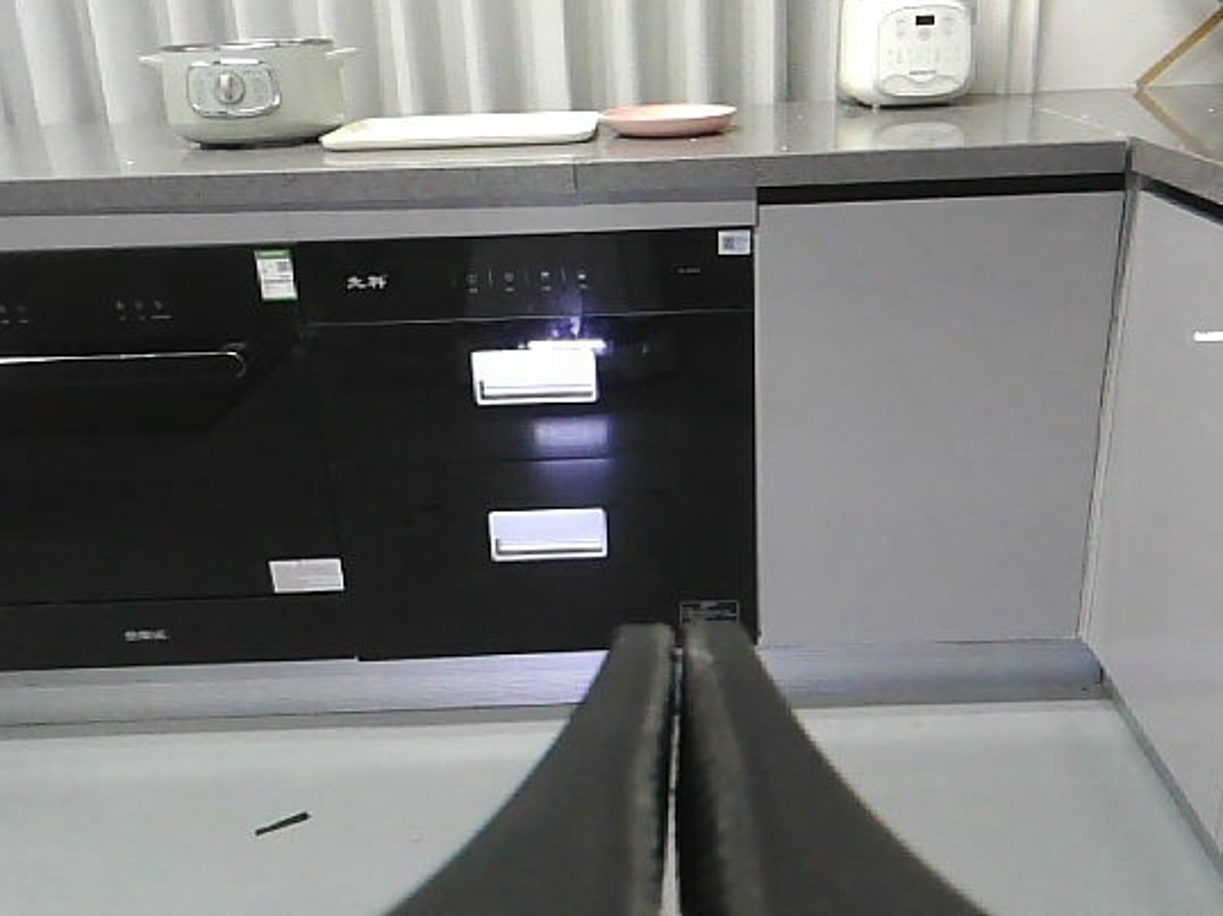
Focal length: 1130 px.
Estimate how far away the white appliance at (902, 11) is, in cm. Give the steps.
Actual span ≈ 20.0 cm
Opposite edges: (842, 11), (974, 11)
Span in the image = 974 - 842 = 132 px
Depth = focal length × actual span / span in the image = 1130 × 20.0 / 132 = 171.2 cm
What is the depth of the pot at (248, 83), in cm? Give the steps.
Actual span ≈ 13.3 cm
Opposite edges: (246, 42), (251, 144)
Span in the image = √((251 - 246)² + (144 - 42)²) = 102 px
Depth = focal length × actual span / span in the image = 1130 × 13.3 / 102 = 147.3 cm
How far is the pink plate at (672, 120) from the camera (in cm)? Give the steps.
Actual span ≈ 18.6 cm
Opposite edges: (603, 120), (728, 120)
Span in the image = 728 - 603 = 125 px
Depth = focal length × actual span / span in the image = 1130 × 18.6 / 125 = 168.1 cm
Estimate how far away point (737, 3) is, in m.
1.90
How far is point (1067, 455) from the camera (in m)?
1.54
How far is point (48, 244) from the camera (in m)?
1.42
